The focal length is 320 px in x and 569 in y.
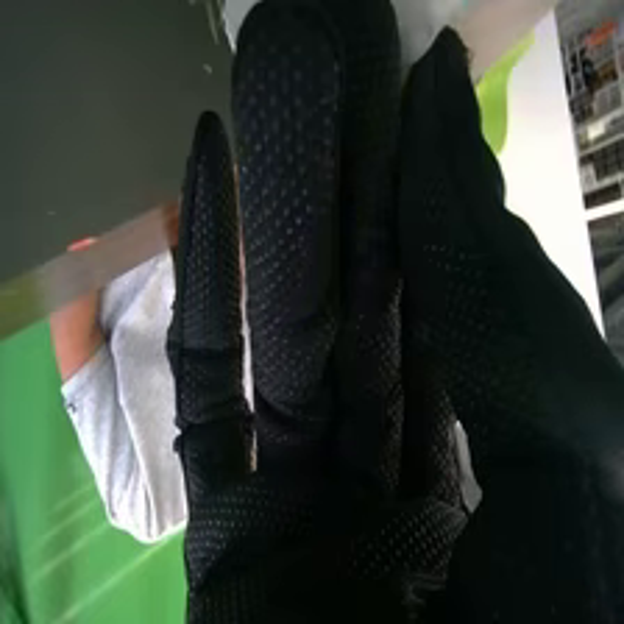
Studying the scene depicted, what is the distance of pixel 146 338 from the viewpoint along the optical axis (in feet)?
2.174

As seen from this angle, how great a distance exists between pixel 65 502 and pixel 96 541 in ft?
0.408

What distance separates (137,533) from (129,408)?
6.37 inches

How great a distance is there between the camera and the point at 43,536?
1036mm

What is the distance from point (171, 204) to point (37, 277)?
10.4 centimetres

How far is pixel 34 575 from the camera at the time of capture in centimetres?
103.0

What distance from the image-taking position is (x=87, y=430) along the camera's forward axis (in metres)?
0.645

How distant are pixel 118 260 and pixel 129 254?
11 mm

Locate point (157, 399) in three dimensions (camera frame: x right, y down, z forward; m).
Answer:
(-0.336, 0.108, 0.669)

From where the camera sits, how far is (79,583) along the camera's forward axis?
42.35 inches

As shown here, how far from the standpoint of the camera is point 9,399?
101.1 cm

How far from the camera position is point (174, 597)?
1.168 m

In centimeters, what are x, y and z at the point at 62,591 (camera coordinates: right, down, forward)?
(-85.6, 53.8, 105.9)

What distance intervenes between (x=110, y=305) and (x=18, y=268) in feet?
1.567

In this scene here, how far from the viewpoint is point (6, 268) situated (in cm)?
21.5

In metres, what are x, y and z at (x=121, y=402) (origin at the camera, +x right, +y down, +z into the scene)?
(-0.404, 0.109, 0.652)

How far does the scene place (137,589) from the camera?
1137 millimetres

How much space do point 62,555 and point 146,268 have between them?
2.703 ft
